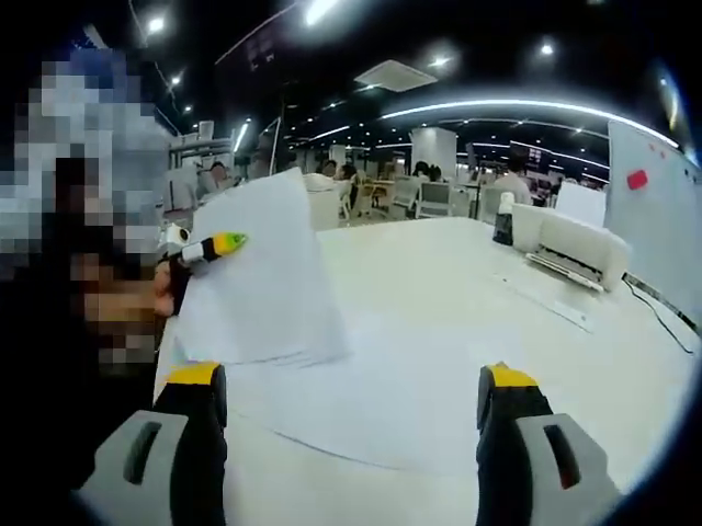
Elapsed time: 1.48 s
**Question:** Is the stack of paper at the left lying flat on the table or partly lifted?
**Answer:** Partly lifted

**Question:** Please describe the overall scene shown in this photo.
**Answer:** The photo shows a large indoor workspace with a dark ceiling and bright strip lights, where several people are seated among desks and chairs in the background. In the foreground, sheets of paper are being handled on a table that also holds a printer. The jaws of a gripper are visible at the bottom edge, and part of the left side is pixelated.

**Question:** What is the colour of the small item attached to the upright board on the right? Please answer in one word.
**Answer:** Red

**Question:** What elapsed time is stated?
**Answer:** 1.48 s

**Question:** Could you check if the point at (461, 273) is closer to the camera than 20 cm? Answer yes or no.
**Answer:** No

